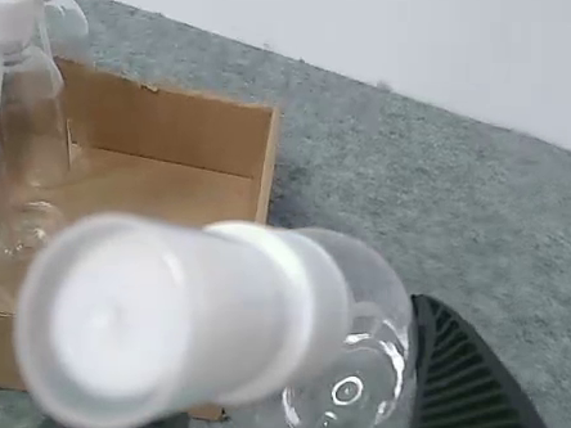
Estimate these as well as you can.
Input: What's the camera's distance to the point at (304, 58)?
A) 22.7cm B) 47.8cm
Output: B
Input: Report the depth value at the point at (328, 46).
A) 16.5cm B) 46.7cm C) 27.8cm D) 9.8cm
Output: B
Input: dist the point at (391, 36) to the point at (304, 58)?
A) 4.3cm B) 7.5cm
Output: B
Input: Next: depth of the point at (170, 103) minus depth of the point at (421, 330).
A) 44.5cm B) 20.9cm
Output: B
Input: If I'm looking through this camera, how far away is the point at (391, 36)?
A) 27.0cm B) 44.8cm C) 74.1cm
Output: B
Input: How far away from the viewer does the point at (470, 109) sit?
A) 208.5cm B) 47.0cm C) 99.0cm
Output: B
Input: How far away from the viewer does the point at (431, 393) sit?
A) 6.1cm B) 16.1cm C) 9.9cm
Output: C
